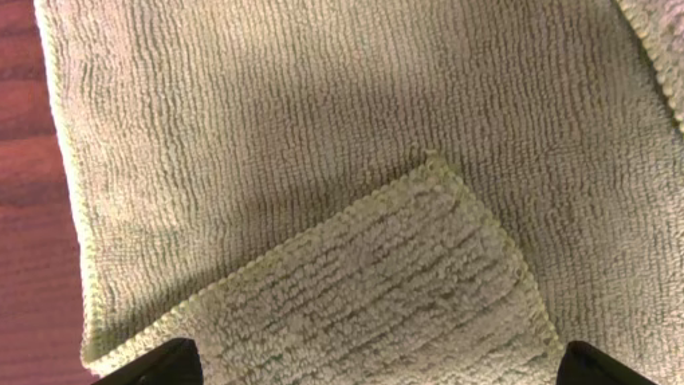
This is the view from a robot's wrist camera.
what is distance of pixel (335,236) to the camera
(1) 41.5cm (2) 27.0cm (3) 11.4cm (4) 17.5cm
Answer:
3
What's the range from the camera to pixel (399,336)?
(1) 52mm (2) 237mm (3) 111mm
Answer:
3
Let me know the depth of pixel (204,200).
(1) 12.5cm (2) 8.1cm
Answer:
1
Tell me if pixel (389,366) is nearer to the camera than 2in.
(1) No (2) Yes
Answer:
1
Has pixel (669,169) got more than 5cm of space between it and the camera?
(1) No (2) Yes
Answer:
2
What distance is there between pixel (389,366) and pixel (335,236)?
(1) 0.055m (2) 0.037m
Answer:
2
